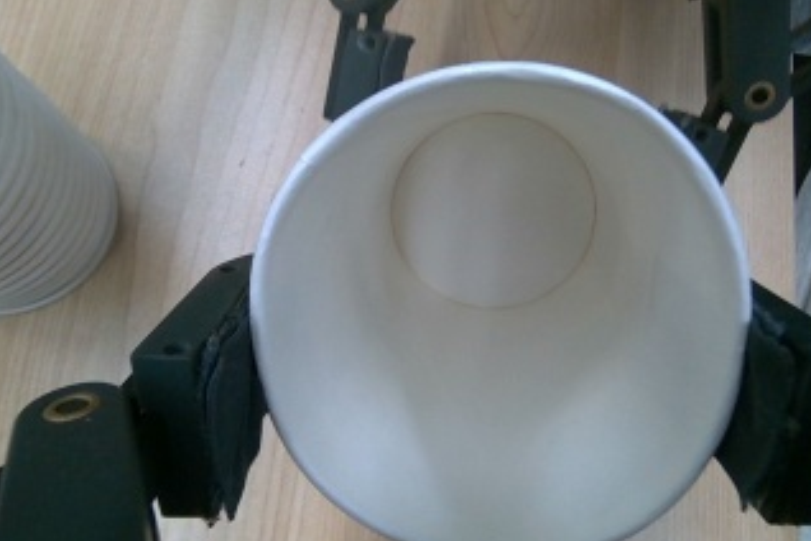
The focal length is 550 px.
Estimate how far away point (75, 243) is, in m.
0.171
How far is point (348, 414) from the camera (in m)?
0.093
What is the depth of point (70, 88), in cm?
20.1
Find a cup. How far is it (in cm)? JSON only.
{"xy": [501, 310], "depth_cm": 15.0}
